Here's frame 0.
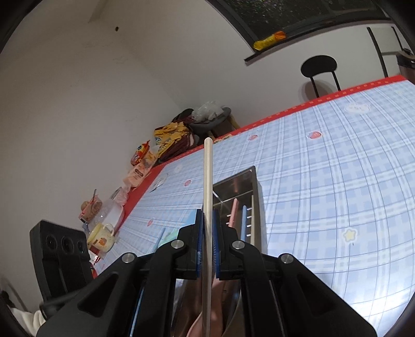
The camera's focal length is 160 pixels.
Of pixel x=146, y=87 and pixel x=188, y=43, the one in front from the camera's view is pixel x=188, y=43.
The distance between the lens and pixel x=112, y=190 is eighty-eight centimetres.
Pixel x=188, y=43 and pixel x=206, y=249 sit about one hundred thirty-seven centimetres from each other.
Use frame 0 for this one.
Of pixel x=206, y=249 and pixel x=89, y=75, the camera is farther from pixel x=89, y=75.
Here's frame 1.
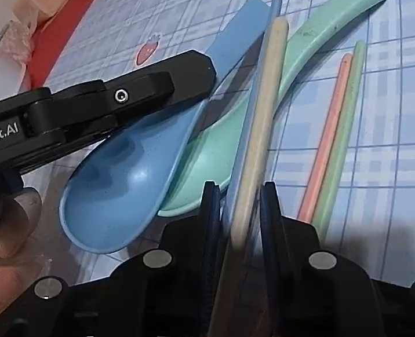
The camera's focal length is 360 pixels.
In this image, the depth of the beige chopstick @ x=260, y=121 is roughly thirteen centimetres.
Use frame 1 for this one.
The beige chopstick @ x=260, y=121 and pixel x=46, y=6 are sixty-nine centimetres apart.
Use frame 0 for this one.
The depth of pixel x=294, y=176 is twenty-three centimetres.
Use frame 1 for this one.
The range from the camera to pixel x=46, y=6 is sixty-four centimetres.
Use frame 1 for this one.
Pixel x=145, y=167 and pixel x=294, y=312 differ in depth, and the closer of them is pixel x=294, y=312.
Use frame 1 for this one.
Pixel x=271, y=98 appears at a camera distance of thirteen centimetres.
